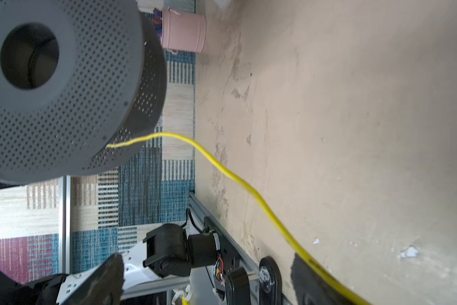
estimated depth of the grey perforated plastic spool at (22,135) - 6 inches
required lateral move for the grey perforated plastic spool at (22,135) - Left
